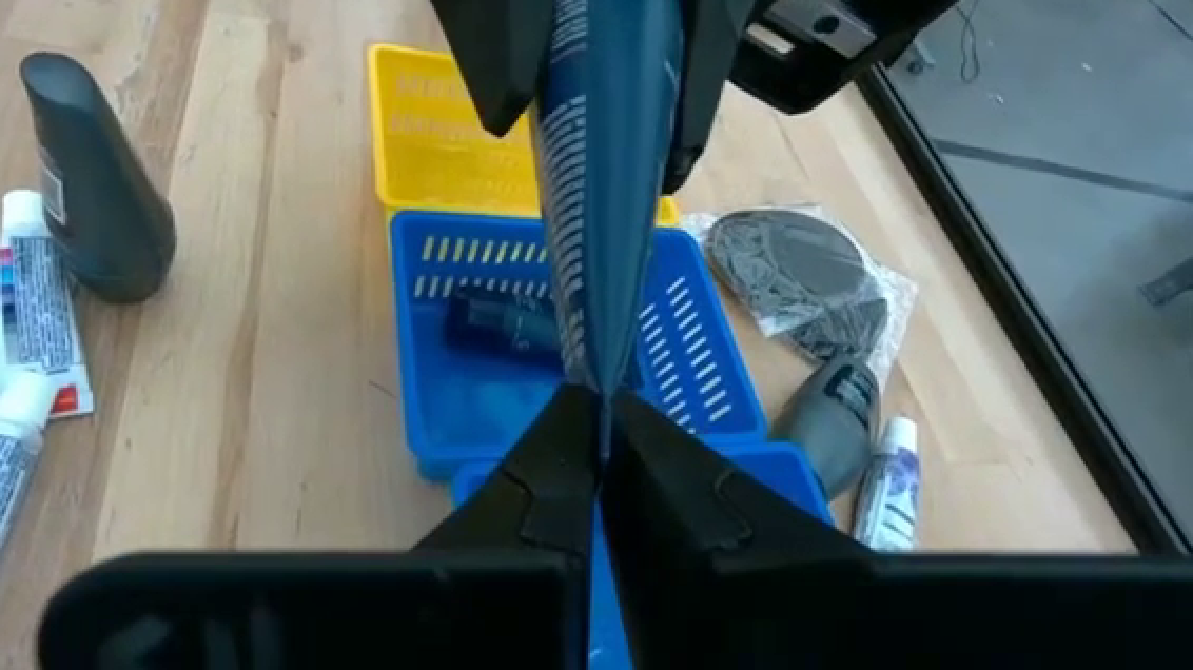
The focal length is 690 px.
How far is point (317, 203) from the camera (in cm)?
35.6
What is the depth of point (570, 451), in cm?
8.0
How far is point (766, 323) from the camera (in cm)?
39.0
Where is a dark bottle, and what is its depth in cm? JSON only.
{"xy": [108, 213], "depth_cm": 24.4}
